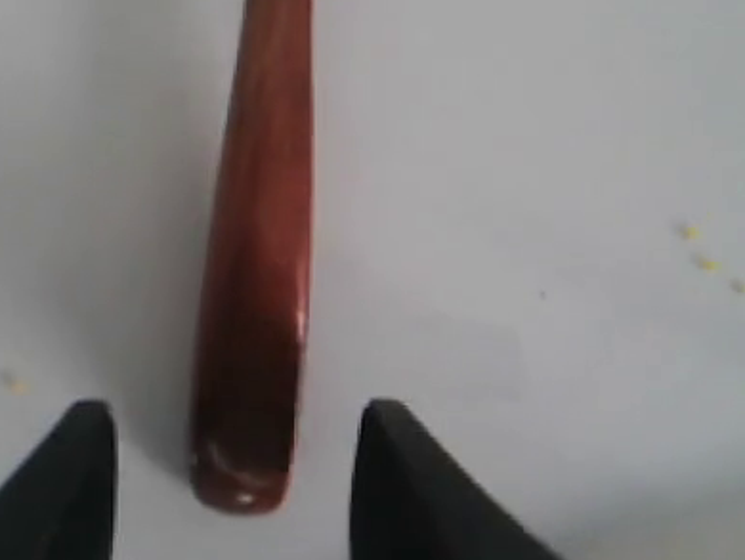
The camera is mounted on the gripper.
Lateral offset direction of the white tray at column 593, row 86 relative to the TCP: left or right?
right
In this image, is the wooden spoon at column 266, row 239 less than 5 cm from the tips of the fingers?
yes
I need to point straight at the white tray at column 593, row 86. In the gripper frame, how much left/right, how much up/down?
right 51 mm, up 42 mm
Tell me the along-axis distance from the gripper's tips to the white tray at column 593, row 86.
~33 mm
